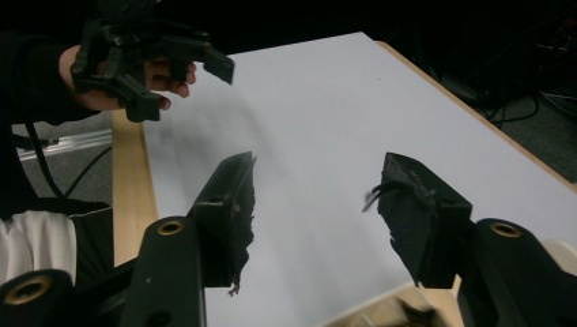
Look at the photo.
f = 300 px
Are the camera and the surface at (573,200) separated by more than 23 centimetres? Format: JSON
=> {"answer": true}
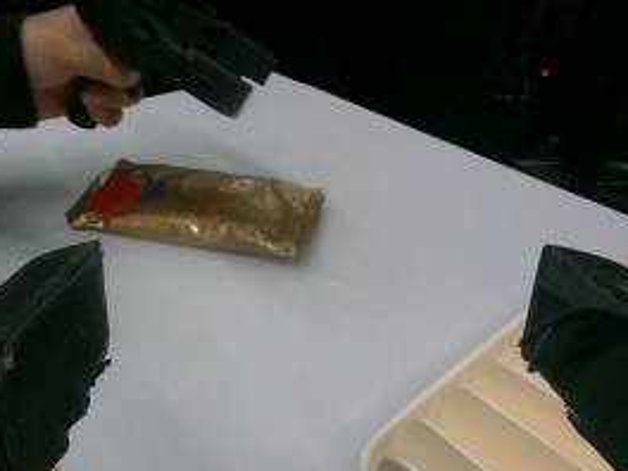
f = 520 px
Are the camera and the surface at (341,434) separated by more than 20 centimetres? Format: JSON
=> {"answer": true}
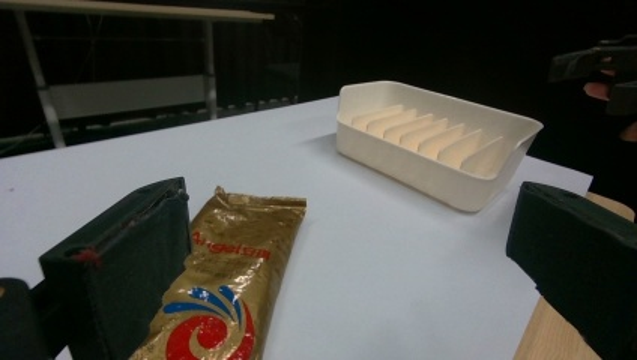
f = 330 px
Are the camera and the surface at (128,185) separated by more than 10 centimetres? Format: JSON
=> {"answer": true}
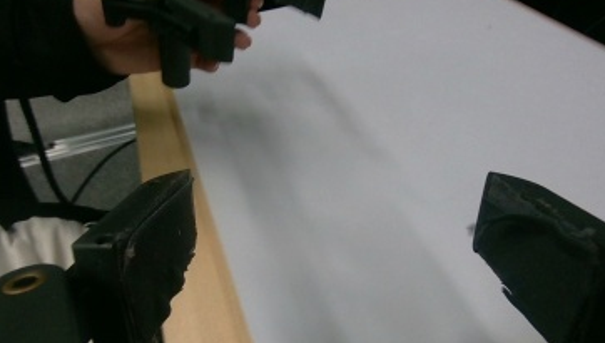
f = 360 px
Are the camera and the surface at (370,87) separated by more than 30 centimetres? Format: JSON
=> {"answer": true}
